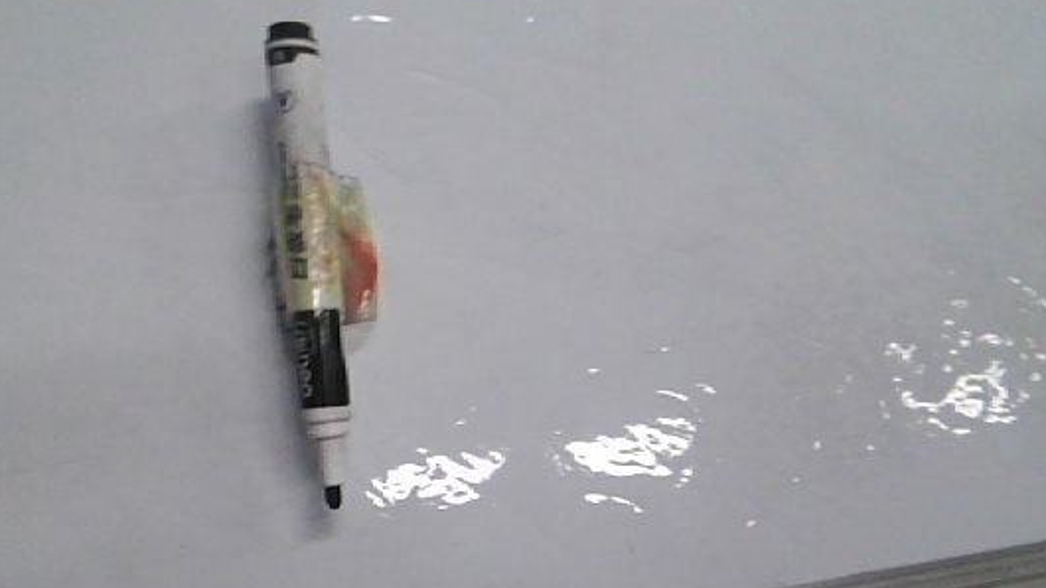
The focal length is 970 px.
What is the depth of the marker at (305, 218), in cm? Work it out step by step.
True size ~ 13.2 cm
Endpoints: (290, 23), (328, 505)
Size in the image = sqrt((328 - 290)**2 + (505 - 23)**2) = 483 px
Distance from the camera = focal length * true size / size in the image = 970 * 13.2 / 483 = 26.5 cm
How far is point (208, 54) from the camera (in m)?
0.29
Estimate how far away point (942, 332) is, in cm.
32.3
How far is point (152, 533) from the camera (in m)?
0.28
